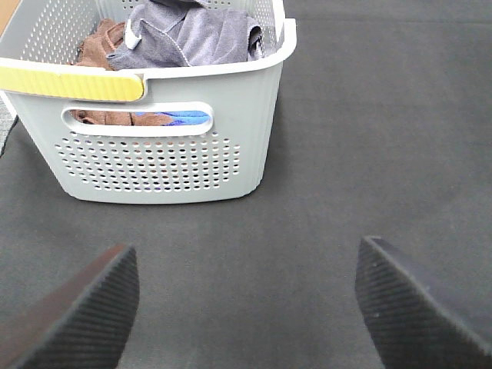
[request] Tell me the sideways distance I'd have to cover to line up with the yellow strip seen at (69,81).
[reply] 125mm left.
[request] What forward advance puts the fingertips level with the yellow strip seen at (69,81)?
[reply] ~184mm.
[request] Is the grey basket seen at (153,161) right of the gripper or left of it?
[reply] Left.
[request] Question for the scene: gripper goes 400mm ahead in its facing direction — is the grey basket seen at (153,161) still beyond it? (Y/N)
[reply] N.
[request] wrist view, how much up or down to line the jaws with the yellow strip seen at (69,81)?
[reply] 32mm up.
